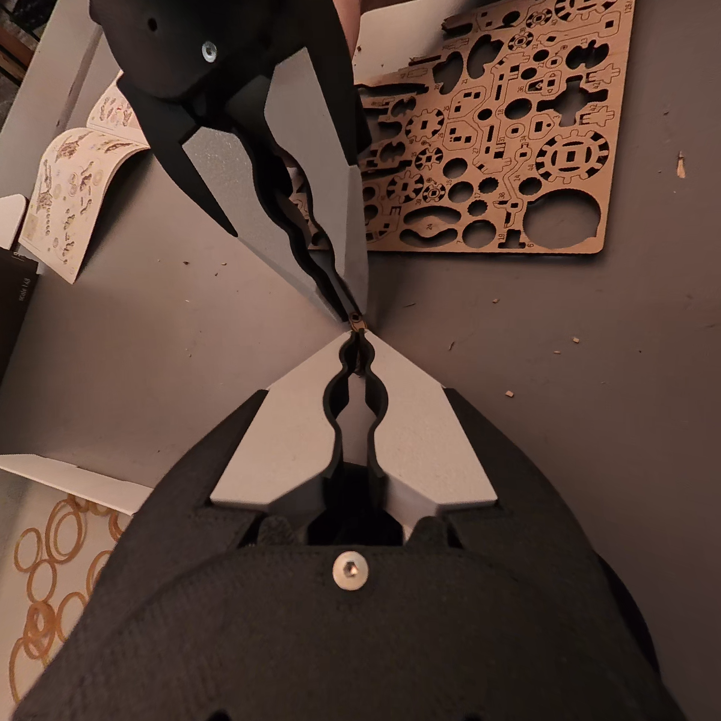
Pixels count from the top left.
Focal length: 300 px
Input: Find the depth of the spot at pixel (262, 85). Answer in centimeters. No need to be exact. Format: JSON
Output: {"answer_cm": 13}
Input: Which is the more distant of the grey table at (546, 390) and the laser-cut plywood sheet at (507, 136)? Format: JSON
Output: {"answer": "laser-cut plywood sheet"}
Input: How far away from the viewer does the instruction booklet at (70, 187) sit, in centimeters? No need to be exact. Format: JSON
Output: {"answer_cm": 29}
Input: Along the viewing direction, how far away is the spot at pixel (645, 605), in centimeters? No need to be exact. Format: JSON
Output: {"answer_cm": 11}
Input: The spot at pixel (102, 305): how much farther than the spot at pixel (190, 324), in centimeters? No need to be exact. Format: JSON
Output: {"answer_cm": 4}
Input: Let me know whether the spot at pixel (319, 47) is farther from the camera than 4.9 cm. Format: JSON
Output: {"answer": true}
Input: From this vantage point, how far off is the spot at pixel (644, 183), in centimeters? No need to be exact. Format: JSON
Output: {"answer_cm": 14}
